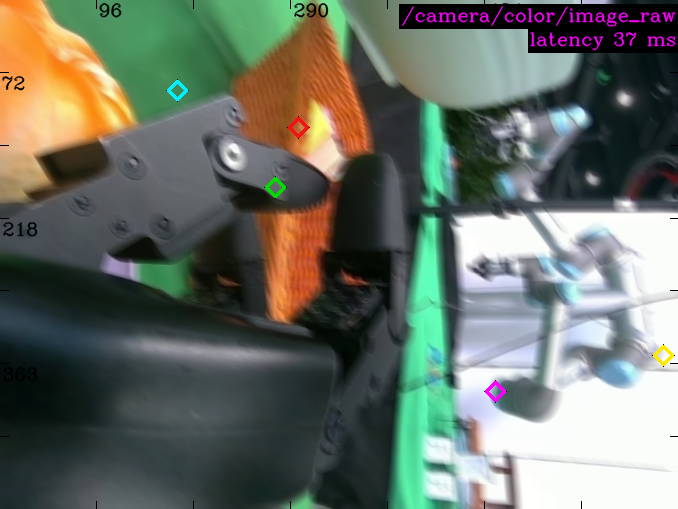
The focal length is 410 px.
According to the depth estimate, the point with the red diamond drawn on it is 280 mm from the camera.
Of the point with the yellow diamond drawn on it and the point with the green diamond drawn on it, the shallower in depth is the point with the green diamond drawn on it.
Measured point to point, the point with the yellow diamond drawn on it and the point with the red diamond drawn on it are 2083 mm apart.
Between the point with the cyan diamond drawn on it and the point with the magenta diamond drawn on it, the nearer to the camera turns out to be the point with the cyan diamond drawn on it.
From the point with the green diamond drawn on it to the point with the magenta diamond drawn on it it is 1578 mm.
